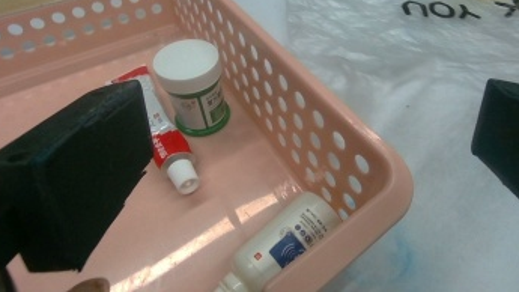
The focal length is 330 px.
**Question:** If the photo were flipped upside down, which of the white bottle @ 309,219 or the white-lidded jar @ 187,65 would end up nearer the top edge?
**Answer:** the white bottle

**Question:** Which way in the image should the white bottle @ 309,219 be dragged so it ends up nearer the white-lidded jar, left or right?
**Answer:** left

**Question:** For an observer opposite the camera and looking at it, does the red-and-white tube appear to the right of the white bottle @ 309,219?
**Answer:** yes

**Question:** Which way should the wrist camera pan, left or right, to push the red-and-white tube out of the image soonest?
**Answer:** right

